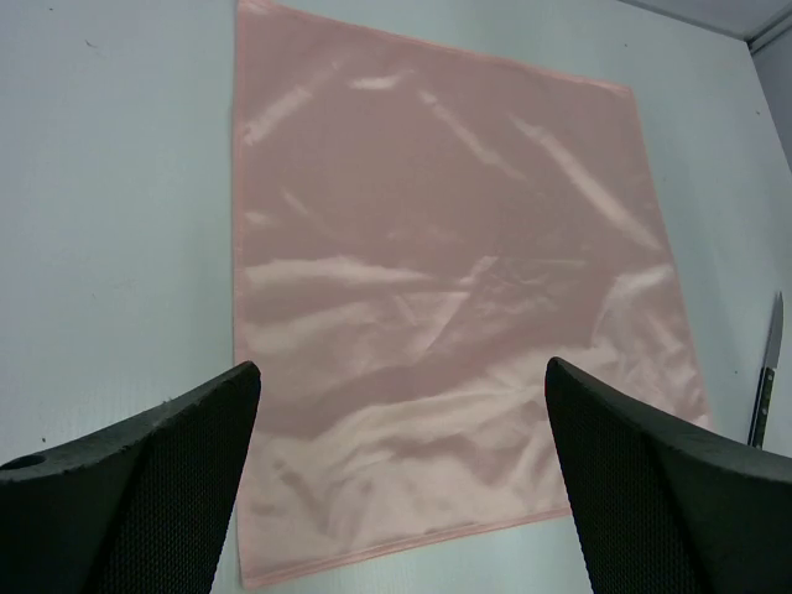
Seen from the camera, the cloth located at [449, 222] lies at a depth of 462 mm.
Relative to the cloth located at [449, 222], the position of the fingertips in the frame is lower.
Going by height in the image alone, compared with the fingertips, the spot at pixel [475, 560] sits lower.
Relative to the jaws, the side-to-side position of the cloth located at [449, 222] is 47 mm right.
